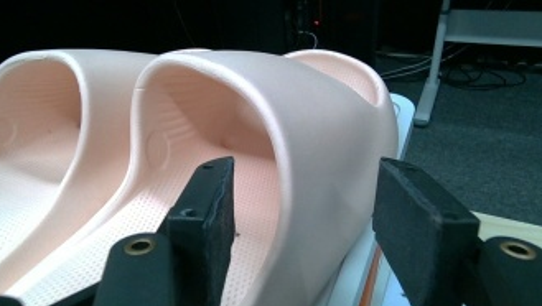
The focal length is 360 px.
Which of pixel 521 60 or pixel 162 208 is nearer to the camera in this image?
pixel 162 208

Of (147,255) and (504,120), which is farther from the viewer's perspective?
(504,120)

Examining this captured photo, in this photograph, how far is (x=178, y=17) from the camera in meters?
1.381

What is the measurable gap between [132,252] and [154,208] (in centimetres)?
9.0

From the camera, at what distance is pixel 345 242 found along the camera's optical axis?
145 millimetres

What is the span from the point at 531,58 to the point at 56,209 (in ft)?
7.505

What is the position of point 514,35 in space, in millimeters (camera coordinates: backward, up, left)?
(-1566, 516, -1067)

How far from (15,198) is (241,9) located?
1410 mm

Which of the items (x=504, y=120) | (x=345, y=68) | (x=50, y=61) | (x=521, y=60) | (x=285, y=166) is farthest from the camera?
(x=521, y=60)

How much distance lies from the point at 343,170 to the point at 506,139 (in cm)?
163.2

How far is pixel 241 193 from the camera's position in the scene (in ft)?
0.559

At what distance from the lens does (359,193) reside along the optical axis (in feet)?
0.500

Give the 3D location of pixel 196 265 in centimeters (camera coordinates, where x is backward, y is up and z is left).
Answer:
(-7.1, -2.3, 1.5)

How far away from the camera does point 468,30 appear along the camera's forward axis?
1.633 m

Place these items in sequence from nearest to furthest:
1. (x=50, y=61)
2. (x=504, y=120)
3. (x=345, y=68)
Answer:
(x=50, y=61)
(x=345, y=68)
(x=504, y=120)

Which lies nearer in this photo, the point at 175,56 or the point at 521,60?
the point at 175,56

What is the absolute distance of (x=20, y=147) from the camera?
201 millimetres

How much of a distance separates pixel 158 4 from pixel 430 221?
1.490 meters

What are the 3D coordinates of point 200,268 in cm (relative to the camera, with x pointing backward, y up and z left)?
(-7.2, -2.3, 1.4)

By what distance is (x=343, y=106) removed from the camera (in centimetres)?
15.2

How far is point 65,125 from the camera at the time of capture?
0.711 feet

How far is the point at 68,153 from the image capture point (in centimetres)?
20.7

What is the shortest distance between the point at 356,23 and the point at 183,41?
738mm
